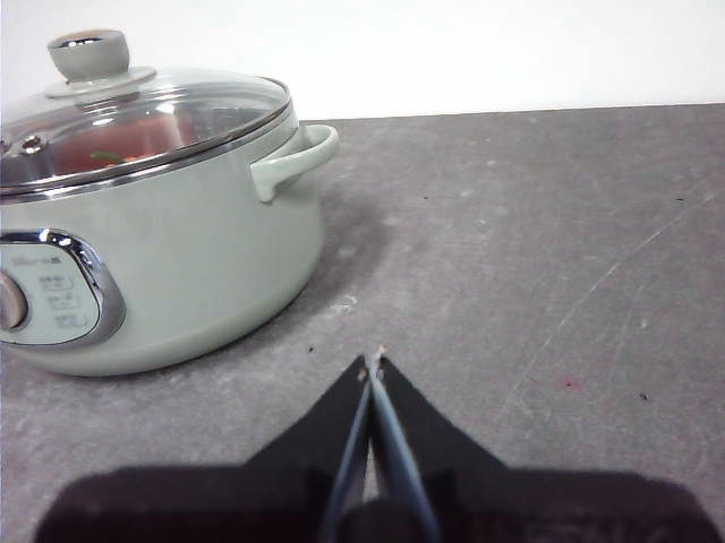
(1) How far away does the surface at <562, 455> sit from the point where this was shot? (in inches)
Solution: 9.8 in
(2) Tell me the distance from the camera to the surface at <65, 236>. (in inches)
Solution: 10.1 in
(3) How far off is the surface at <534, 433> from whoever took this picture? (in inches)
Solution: 10.2 in
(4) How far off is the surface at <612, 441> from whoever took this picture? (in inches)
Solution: 9.9 in
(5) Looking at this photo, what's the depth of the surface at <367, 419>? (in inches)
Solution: 4.4 in
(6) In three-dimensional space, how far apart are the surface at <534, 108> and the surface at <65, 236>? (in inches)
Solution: 25.1 in
